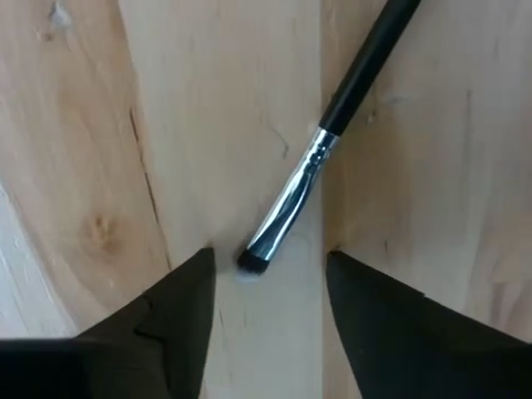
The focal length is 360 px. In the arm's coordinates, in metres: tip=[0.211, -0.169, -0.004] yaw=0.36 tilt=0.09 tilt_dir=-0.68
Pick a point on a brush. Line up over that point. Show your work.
Brush: pixel (254, 259)
Spot straight below the gripper: (272, 265)
Gap right in the picture ≈ -0.006 m
Gap up in the picture ≈ 0.004 m
Picture right, in the arm's axes = (cos(yaw), sin(yaw)) = (cos(0.36), sin(0.36)) = (0.936, 0.352)
Picture up, in the arm's axes = (-sin(yaw), cos(yaw)) = (-0.352, 0.936)
Move = gap right · picture right + gap up · picture up = -0.006 · (0.936, 0.352) + 0.004 · (-0.352, 0.936) = (-0.007, 0.002) m
Target = tip + move = (0.211, -0.169) + (-0.007, 0.002) = (0.204, -0.167) m
Length of the move = √((-0.007)² + 0.002²) = 0.007 m
Lined up to begin with (within 0.02 m)? 0.007 < 0.02, so yes
